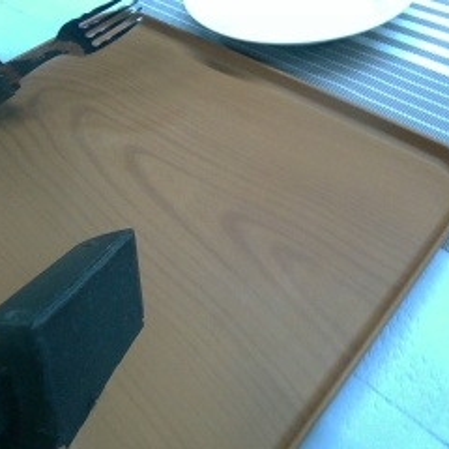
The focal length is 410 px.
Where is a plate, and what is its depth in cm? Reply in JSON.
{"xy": [285, 23], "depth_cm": 36.3}
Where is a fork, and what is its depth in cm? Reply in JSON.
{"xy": [90, 32], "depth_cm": 35.0}
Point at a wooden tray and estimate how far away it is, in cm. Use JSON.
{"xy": [290, 202], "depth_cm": 25.0}
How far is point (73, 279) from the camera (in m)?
0.069
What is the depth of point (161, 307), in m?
0.215
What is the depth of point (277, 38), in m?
0.329
